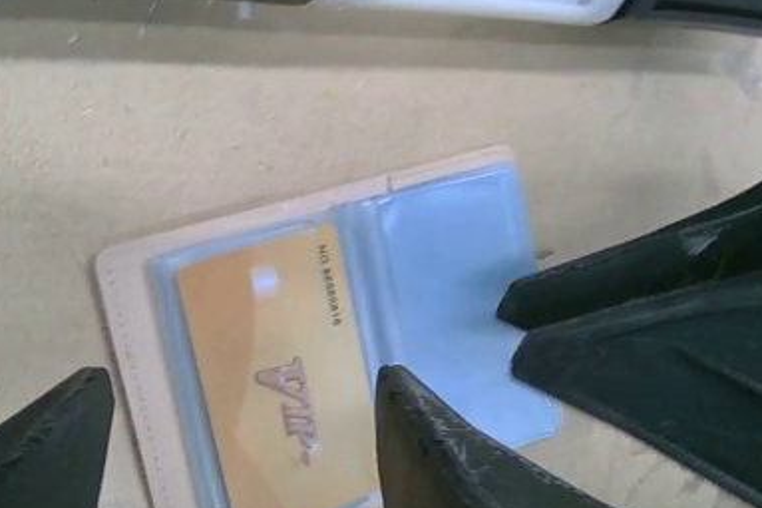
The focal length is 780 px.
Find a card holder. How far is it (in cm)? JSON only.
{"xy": [259, 321], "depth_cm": 23.1}
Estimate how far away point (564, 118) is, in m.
0.30
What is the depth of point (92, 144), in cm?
20.6
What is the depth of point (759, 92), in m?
0.37
